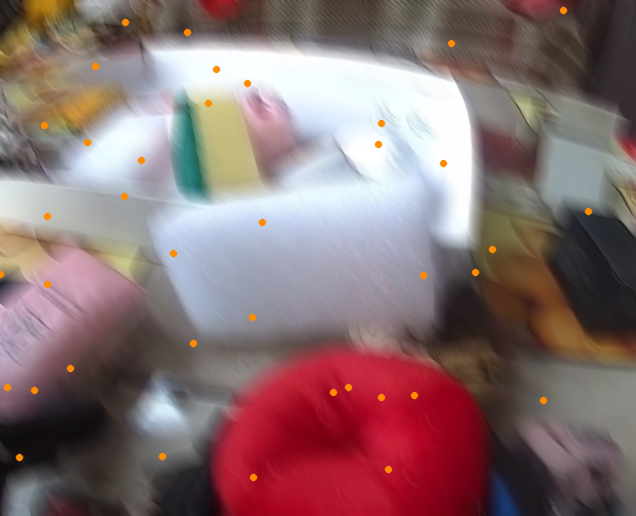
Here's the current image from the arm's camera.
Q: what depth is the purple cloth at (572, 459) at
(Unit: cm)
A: about 8.8cm
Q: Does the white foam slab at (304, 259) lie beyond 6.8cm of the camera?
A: yep
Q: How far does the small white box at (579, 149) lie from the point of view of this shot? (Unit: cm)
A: about 23.1cm
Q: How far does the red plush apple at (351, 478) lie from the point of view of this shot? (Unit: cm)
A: about 7.5cm
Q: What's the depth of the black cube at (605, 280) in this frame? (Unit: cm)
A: about 14.9cm
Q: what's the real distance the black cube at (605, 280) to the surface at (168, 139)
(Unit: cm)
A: about 23.5cm
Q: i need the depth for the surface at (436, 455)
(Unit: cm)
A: about 7.7cm
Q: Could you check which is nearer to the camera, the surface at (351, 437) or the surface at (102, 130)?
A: the surface at (351, 437)
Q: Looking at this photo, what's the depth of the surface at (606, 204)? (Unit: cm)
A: about 25.1cm
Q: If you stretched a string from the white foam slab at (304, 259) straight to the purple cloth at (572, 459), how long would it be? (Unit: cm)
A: about 9.2cm
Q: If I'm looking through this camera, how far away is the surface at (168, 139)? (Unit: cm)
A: about 22.8cm
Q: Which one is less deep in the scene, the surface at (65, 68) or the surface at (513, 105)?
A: the surface at (513, 105)
